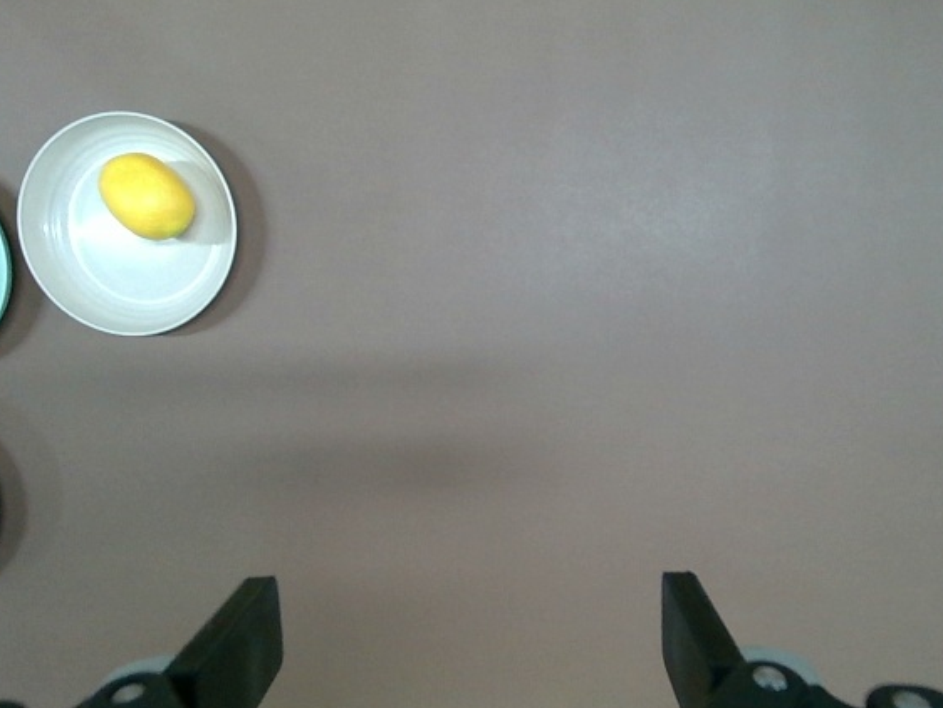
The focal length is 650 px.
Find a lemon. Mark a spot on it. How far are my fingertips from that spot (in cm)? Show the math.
Where the fingertips would meet: pixel (473, 583), depth ≈ 16.4 cm
Lemon: pixel (148, 197), depth ≈ 53.9 cm
Ahead = object depth - fingertip depth = 53.9 - 16.4 = 37.5 cm
Right of the fingertips ≈ -29.6 cm
Down from the fingertips ≈ -18.5 cm
Total distance = √(ahead² + right² + down²) = √(37.5² + (-29.6)² + (-18.5)²) = 51.2 cm
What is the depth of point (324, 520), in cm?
62.8
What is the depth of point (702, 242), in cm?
58.9
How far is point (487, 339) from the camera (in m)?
0.604
